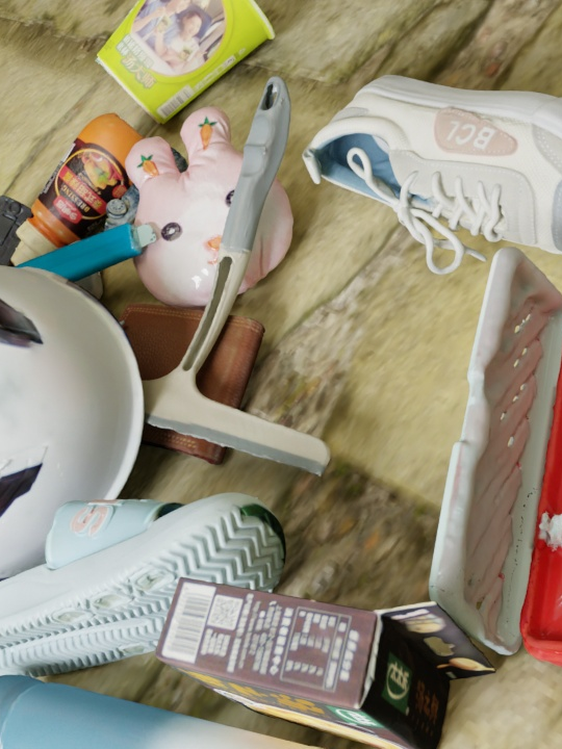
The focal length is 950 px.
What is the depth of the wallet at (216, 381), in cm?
65.8
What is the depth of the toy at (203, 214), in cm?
69.7
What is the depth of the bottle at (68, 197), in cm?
79.1
